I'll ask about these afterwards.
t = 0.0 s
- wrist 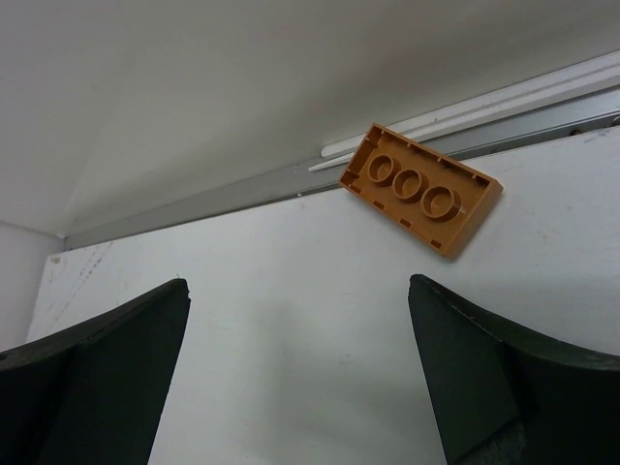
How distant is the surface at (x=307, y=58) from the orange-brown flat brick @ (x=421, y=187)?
7.4cm
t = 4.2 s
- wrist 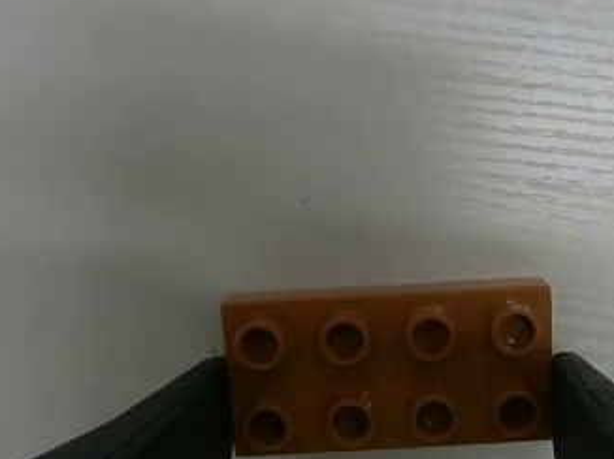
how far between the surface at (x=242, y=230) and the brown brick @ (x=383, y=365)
4.0cm
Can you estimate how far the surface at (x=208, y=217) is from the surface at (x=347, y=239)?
2.8cm
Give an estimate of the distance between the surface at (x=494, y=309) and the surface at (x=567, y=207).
2.8cm
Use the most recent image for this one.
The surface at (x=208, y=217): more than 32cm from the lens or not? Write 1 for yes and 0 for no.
0
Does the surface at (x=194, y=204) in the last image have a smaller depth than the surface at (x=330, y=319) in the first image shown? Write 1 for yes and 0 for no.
1
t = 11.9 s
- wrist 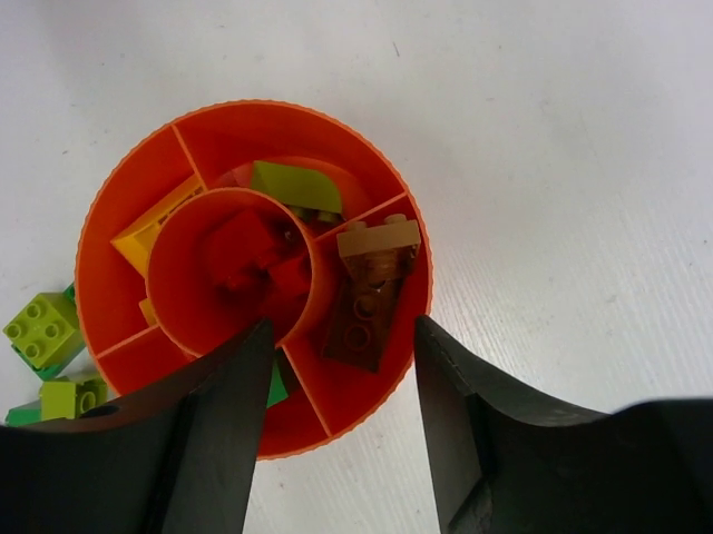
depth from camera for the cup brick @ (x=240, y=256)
18.3cm
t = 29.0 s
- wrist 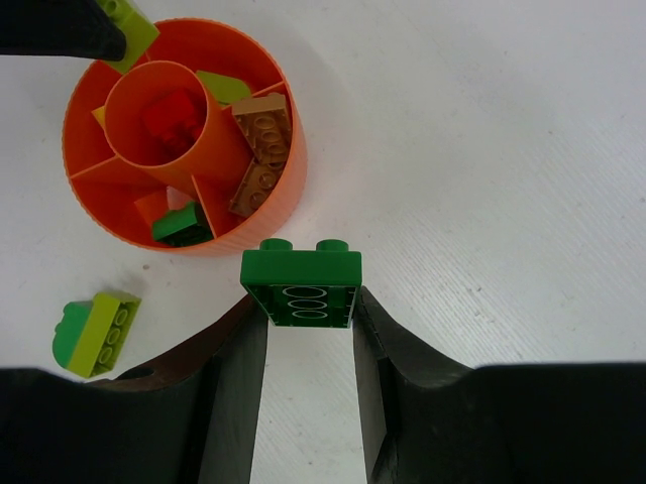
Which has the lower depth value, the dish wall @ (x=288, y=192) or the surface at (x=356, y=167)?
the dish wall @ (x=288, y=192)
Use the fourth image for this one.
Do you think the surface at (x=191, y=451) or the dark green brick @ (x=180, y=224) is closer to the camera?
the surface at (x=191, y=451)
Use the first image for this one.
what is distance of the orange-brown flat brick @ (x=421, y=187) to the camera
15.4cm
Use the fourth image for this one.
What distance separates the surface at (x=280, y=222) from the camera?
28.4cm
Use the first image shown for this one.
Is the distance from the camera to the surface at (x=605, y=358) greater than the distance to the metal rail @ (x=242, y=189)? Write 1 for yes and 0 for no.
0
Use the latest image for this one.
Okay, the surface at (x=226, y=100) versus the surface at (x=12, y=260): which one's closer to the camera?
the surface at (x=226, y=100)
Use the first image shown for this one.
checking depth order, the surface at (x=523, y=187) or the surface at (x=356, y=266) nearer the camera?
the surface at (x=523, y=187)
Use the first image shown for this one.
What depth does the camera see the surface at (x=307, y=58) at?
16.5cm
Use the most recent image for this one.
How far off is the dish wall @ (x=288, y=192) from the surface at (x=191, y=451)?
20.4cm
